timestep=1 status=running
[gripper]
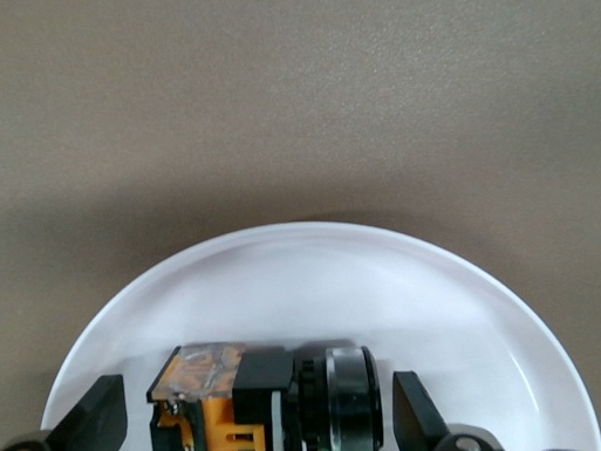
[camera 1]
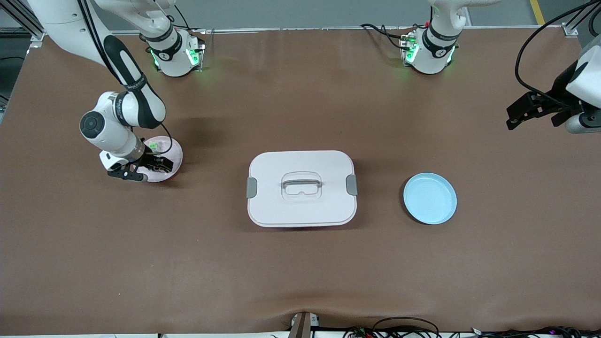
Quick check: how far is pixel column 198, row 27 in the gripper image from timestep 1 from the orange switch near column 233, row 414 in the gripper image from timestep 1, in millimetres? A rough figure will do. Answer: around 119 mm
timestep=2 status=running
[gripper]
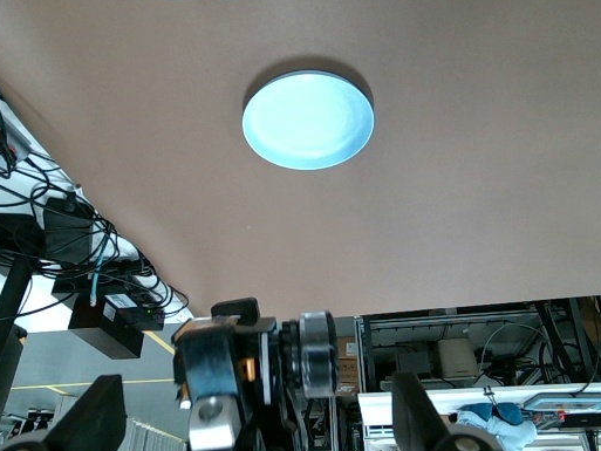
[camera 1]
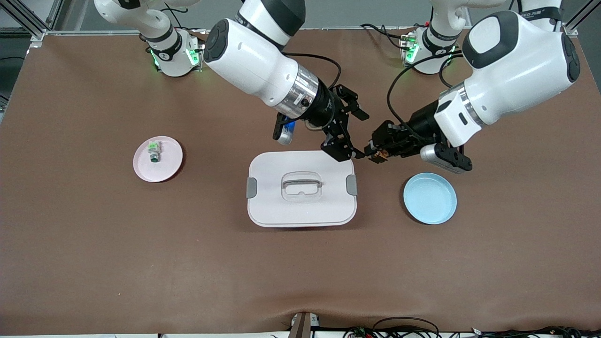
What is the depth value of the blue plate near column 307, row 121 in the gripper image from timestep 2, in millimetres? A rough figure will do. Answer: around 662 mm
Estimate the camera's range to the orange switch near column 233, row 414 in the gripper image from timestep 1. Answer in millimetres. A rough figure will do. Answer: around 130 mm
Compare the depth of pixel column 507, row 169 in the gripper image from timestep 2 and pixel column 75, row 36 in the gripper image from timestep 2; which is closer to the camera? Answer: pixel column 75, row 36 in the gripper image from timestep 2
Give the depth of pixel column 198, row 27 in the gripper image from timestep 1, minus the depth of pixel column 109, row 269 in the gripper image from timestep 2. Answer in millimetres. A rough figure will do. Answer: -867 mm
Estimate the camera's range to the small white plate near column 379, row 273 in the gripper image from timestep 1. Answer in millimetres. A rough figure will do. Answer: around 149 mm
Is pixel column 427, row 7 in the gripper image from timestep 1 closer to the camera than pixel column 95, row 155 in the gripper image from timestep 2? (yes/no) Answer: yes
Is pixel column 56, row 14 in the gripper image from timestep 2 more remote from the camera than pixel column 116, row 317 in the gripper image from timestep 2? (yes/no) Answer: no
